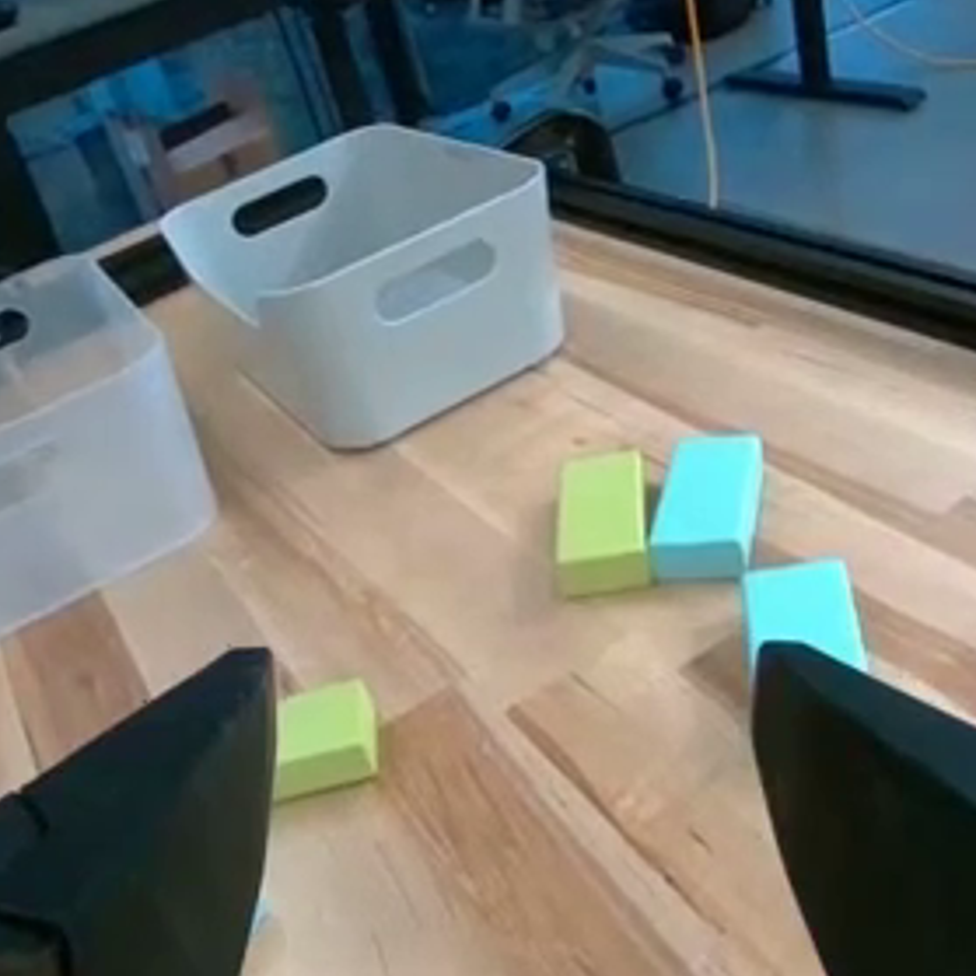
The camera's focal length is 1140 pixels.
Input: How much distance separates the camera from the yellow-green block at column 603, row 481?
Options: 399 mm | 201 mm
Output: 399 mm
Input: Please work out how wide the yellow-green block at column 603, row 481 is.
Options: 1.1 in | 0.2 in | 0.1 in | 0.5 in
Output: 1.1 in
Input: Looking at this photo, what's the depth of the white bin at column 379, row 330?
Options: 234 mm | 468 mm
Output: 468 mm
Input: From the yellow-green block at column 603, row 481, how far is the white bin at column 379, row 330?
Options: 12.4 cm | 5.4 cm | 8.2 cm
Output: 12.4 cm
